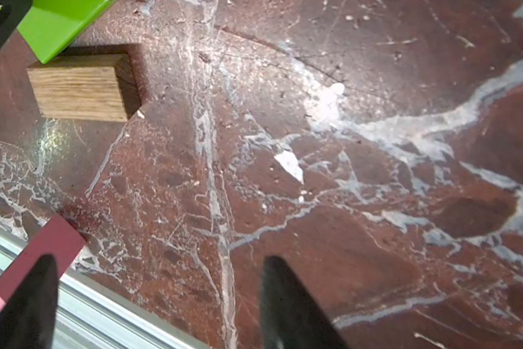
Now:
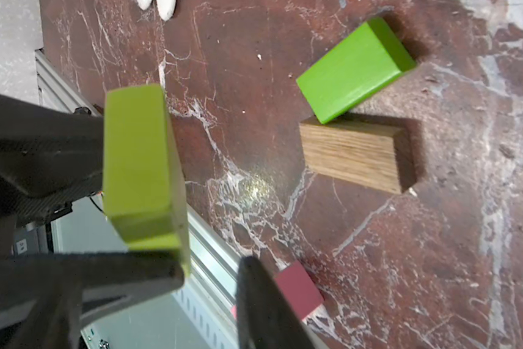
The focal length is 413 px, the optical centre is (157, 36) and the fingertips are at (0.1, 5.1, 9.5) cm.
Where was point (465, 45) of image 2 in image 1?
out of view
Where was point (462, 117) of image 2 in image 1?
[168, 32]
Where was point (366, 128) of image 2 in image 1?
[90, 61]
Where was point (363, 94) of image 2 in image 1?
[80, 25]
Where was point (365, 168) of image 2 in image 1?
[94, 102]
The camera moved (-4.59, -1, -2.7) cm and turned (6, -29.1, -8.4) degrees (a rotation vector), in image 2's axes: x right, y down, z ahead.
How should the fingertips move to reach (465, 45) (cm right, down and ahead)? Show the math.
Same point in image 1: out of view, so can't triangulate
Depth by eye ≈ 18.8 cm
Right of the camera = (x - centre x) × depth / focal length = (465 - 157) × 18.8 / 413 = 14.0 cm
Down from the camera = (y - centre y) × depth / focal length = (45 - 36) × 18.8 / 413 = 0.4 cm
From the fingertips = (right, down, depth) - fingertips = (14.0, 0.4, 18.8) - (0.1, 5.1, 9.5) = (13.9, -4.7, 9.3) cm
Between the fingers? no
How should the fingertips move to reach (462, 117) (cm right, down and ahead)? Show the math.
Same point in image 1: (168, 32)
Lens distortion: small
With the camera's turn undone = (168, 32) rotated by (-6, 29.1, 8.4) degrees = (399, 98)
Parallax in x = 399 - 462 = -63 px
Pixels from centre = 399 - 157 = 242 px
Depth = (focal length × move right - pixels from centre × move ahead) / parallax = (413 × (-4.59) - 242 × (-2.7)) / (-63) = (-1895.67 - (-653.4)) / (-63) = -1242.27 / (-63) = 19.7 cm
Right of the camera ≈ 14.6 cm
Down from the camera ≈ 3.6 cm
From the fingertips = (right, down, depth) - fingertips = (14.6, 3.6, 19.7) - (0.1, 5.1, 9.5) = (14.5, -1.5, 10.2) cm
Between the fingers? no
